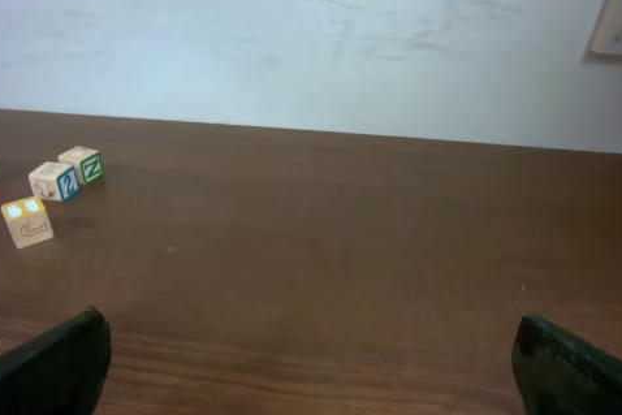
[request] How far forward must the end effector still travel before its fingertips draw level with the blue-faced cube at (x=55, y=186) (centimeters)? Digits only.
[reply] 30.5
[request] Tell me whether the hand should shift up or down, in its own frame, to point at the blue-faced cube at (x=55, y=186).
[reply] down
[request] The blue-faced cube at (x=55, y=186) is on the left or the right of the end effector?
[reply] left
